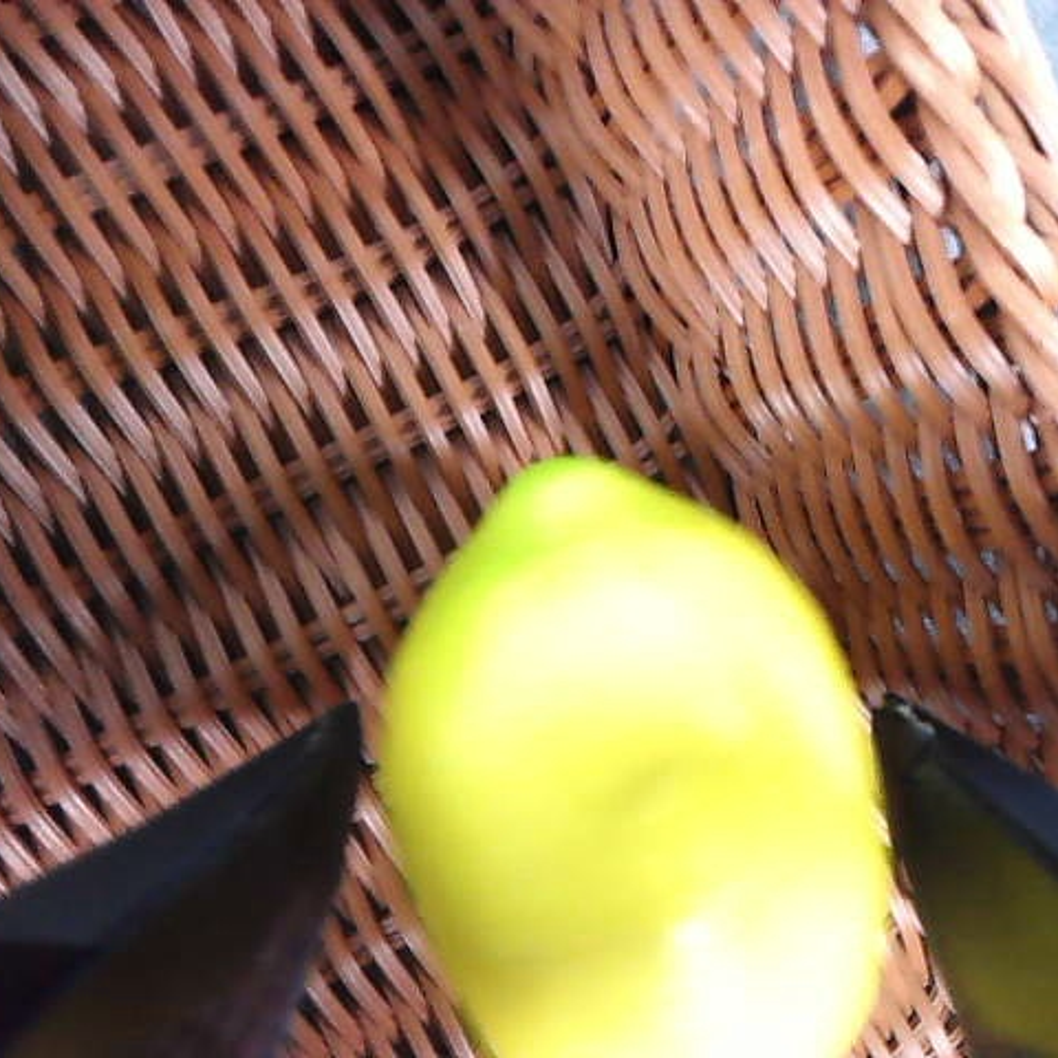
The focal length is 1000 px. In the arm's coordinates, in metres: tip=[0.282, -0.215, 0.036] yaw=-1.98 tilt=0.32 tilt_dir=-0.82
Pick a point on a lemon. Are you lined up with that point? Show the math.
Lemon: pixel (635, 770)
Where the gripper would land: (619, 733)
Offset right in the image ~ -0.003 m
Offset up in the image ~ 0.005 m, ignoring height (the point only appears below the landing spot because of the viewpoint)
Image right, in the arm's axes = (cos(yaw), sin(yaw)) = (cos(-1.98), sin(-1.98)) = (-0.398, -0.917)
Image up, in the arm's axes = (-sin(yaw), cos(yaw)) = (0.917, -0.398)
Move = offset right * image right + offset up * image up = -0.003 * (-0.398, -0.917) + 0.005 * (0.917, -0.398) = (0.006, 0.001) m
Target = tip + move = (0.282, -0.215) + (0.006, 0.001) = (0.288, -0.214) m
Distance to move = sqrt(0.006**2 + 0.001**2) = 0.006 m
Lined up (within 0.02 m)? 0.006 < 0.02, so yes
